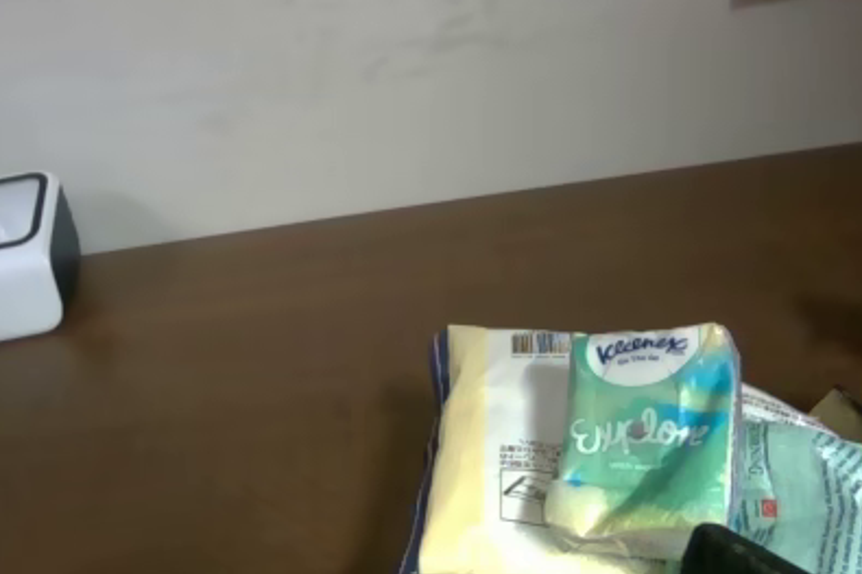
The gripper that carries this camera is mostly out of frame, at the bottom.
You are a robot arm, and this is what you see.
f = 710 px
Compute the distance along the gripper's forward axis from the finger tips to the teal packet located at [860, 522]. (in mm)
79 mm
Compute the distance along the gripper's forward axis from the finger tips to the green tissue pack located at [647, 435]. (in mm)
114 mm
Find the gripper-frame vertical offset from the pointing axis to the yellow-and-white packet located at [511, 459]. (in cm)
down 8.4 cm
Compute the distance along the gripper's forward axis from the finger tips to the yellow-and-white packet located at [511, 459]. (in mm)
134 mm
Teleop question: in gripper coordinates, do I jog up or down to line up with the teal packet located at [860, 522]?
down
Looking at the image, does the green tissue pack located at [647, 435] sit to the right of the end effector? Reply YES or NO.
YES
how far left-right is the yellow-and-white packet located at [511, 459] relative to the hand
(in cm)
right 6.4 cm
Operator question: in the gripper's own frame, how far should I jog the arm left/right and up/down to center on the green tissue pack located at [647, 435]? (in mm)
right 100 mm, down 60 mm
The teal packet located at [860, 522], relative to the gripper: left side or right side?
right
